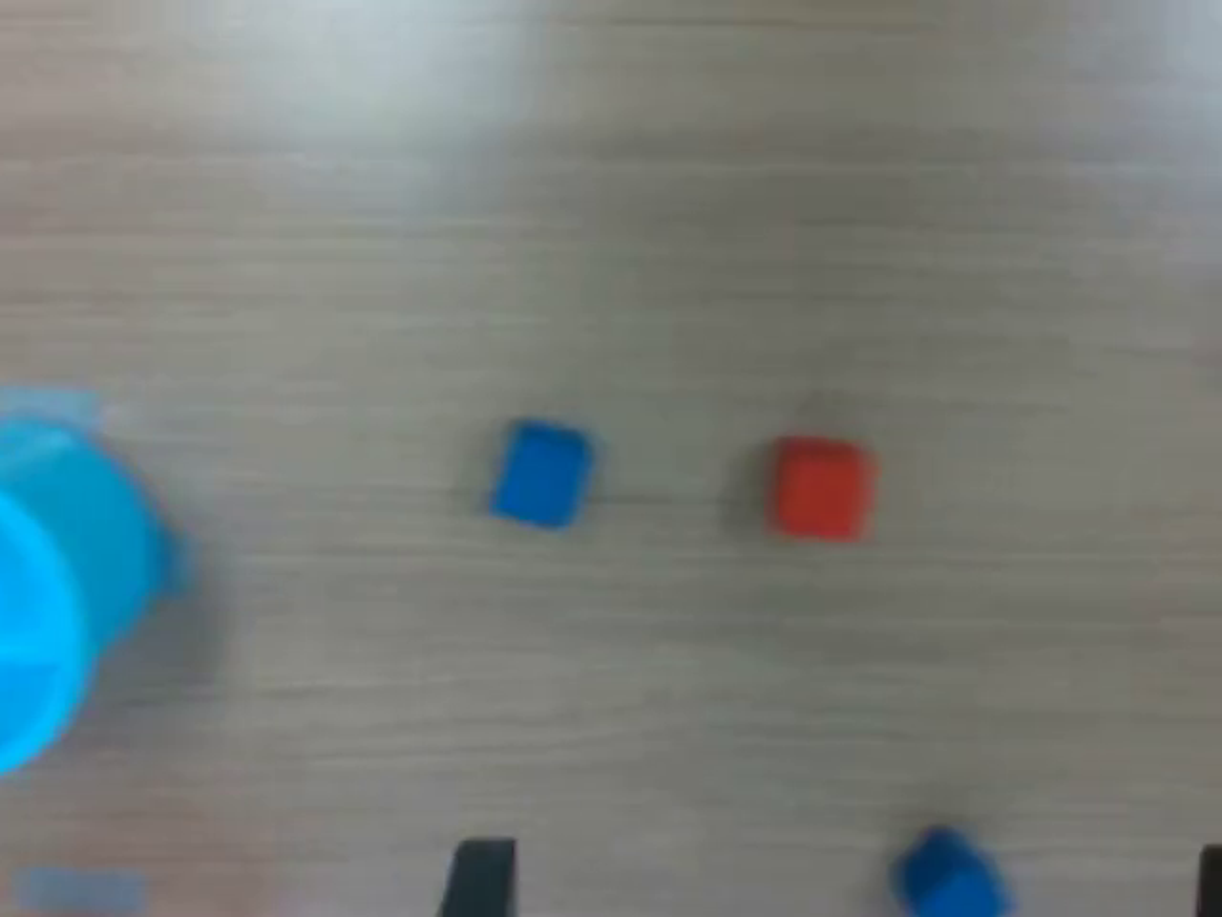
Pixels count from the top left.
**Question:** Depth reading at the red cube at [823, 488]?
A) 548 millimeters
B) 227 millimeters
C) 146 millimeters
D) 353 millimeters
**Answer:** D

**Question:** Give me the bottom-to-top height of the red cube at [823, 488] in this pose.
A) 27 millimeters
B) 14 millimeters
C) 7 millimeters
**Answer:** A

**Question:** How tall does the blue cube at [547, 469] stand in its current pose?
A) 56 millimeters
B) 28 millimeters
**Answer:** B

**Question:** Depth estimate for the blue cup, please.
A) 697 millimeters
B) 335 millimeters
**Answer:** B

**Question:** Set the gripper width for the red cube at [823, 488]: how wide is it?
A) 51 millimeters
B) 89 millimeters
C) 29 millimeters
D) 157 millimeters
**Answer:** C

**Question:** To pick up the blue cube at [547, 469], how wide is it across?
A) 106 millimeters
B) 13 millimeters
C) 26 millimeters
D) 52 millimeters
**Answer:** C

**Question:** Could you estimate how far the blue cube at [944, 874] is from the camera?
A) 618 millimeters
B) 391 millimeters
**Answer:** B

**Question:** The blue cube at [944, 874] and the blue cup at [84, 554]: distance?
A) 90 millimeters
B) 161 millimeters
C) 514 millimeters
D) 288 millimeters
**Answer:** D

